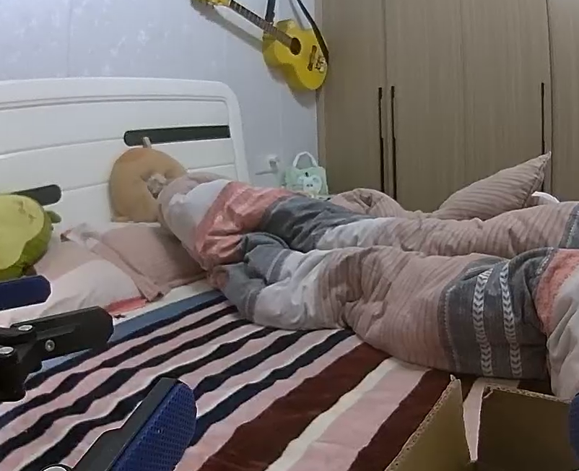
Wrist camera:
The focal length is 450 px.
Is the bed located at (263, 417) at less than 0.3 metres from the camera? Yes or no? -> No.
distance from camera to the spot at (353, 289) in m? Round it. Just the number. -> 0.82
Tell me the distance from the camera to the spot at (286, 68). Give it in m. Round it. Just the number. -> 2.24
